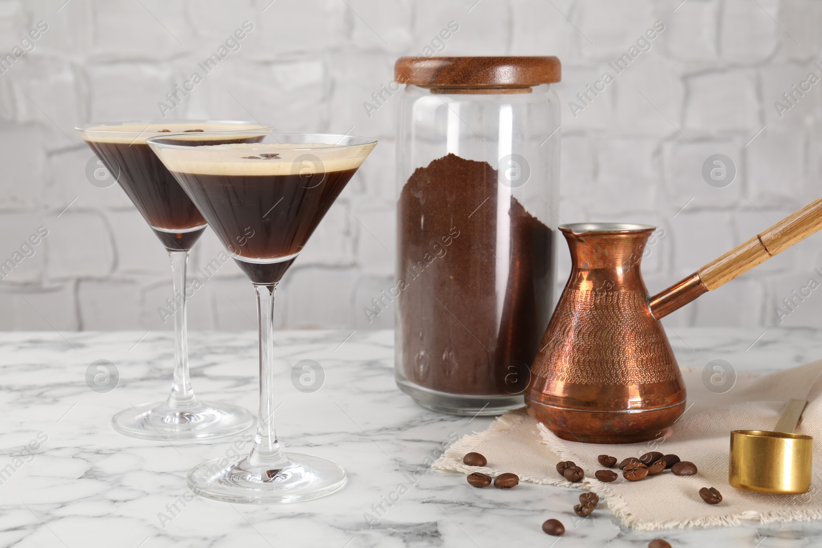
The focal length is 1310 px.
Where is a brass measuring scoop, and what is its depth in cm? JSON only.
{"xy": [772, 456], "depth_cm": 60.1}
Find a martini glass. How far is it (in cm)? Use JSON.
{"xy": [275, 238], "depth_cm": 63.3}
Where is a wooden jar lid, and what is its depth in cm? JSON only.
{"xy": [478, 71], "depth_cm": 69.3}
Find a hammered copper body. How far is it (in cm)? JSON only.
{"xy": [605, 347], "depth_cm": 66.8}
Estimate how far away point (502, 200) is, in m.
0.71
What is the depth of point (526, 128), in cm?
72.2
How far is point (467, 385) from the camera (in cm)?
72.4
